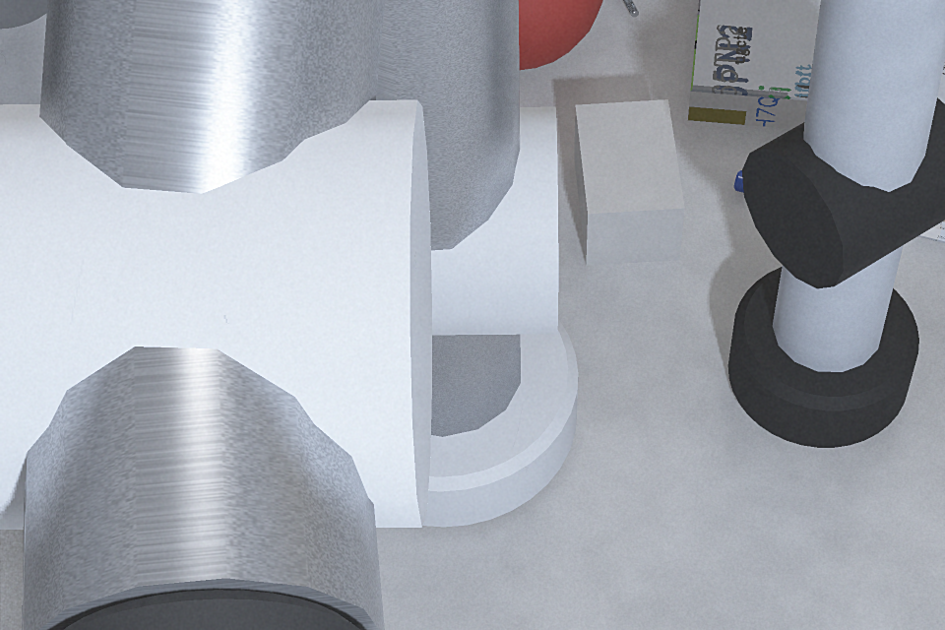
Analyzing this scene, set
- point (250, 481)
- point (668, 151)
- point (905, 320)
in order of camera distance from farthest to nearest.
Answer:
point (668, 151)
point (905, 320)
point (250, 481)

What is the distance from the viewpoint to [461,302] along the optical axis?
2.227 feet

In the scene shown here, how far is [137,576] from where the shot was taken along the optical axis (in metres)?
0.317

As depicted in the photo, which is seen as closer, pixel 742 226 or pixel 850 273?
pixel 850 273

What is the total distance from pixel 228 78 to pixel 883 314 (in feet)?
1.519

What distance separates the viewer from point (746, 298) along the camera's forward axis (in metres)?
0.801

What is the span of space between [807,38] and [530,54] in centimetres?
12.7

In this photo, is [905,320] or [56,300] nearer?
[56,300]

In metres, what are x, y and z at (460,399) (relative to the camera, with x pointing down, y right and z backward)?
(0.032, -0.005, -0.746)

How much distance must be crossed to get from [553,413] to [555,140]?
0.135 metres

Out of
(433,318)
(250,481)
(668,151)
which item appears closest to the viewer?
(250,481)

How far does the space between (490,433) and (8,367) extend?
0.433 meters

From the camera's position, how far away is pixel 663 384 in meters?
0.817

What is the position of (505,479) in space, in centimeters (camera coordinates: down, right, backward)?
(6.3, 1.3, -75.9)

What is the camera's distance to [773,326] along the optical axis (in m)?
0.789

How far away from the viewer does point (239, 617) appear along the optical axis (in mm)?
316

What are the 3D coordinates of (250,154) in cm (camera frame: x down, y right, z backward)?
(-2.8, -3.9, -34.7)

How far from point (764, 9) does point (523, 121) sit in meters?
0.265

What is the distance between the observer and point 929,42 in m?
0.634

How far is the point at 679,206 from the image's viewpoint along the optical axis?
0.826 metres

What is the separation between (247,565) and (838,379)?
1.603 feet

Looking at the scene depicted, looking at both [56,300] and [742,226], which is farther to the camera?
[742,226]

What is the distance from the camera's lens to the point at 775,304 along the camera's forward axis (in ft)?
2.613
